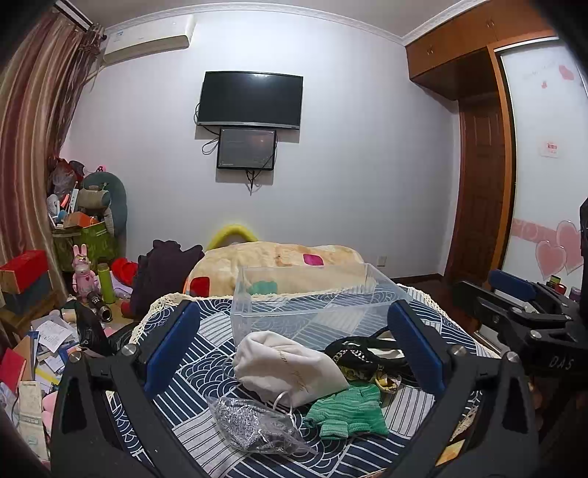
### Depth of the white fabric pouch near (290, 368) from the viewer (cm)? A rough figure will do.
Maybe 19 centimeters.

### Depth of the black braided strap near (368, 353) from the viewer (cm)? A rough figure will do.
Maybe 20 centimeters.

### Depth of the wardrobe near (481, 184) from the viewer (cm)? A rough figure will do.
Maybe 154 centimeters.

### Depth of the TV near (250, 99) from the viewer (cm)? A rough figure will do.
Maybe 134 centimeters.

